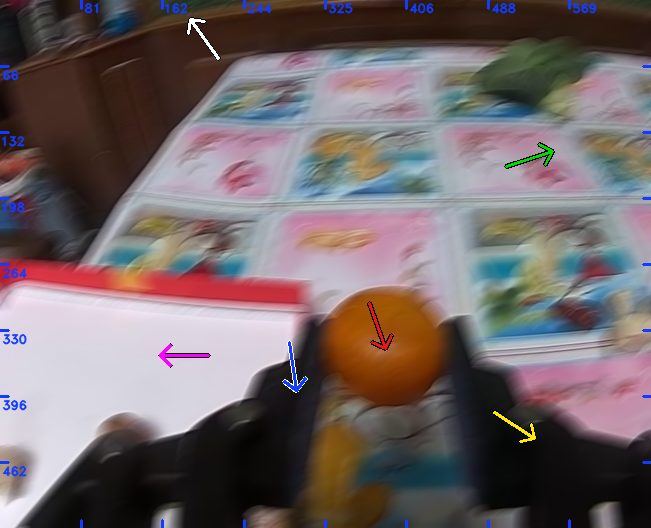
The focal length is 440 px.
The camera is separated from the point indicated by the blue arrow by 9.0cm.
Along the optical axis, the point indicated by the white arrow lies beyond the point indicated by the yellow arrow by 113.1cm.
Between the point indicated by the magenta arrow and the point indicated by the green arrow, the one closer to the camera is the point indicated by the magenta arrow.
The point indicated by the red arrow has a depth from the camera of 10.1cm.
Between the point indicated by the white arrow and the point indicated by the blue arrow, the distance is 142.5cm.
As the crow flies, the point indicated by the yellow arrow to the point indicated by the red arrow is 4.1cm.
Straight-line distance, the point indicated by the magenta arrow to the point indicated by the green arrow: 39.7cm.
